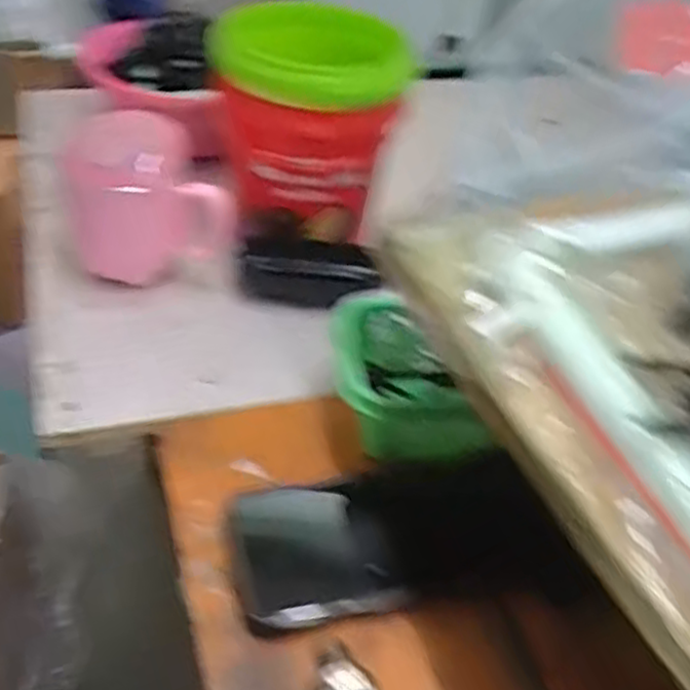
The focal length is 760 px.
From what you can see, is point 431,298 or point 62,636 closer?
point 431,298

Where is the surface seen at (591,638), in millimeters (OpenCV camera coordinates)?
(126, 150, 384)

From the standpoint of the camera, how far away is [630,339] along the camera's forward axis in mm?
296

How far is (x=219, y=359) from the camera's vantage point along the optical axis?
483 mm

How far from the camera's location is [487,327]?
1.005 feet

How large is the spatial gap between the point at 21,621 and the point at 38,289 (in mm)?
456

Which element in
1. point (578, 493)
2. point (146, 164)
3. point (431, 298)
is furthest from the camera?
point (146, 164)

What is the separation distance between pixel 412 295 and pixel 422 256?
0.022 meters

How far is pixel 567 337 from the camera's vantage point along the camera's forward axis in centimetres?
29.4

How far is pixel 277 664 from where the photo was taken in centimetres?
33.0

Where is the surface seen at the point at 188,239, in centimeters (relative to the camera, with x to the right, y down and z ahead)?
(-11.0, -7.4, 53.1)

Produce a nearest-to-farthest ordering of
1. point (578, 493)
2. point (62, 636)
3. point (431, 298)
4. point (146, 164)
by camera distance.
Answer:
1. point (578, 493)
2. point (431, 298)
3. point (146, 164)
4. point (62, 636)

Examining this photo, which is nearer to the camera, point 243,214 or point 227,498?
point 227,498

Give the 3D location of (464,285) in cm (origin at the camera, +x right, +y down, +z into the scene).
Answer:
(5.1, -2.5, 32.4)

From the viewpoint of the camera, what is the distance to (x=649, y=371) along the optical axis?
28.0cm

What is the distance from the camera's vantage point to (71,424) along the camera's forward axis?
43.0cm

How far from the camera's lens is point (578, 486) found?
0.821 ft

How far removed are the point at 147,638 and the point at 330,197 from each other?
0.639 m

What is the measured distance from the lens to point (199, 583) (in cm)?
36.0

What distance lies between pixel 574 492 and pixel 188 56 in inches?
20.45

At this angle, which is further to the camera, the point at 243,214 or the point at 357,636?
the point at 243,214

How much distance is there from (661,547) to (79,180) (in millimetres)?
393

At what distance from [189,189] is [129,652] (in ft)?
2.148
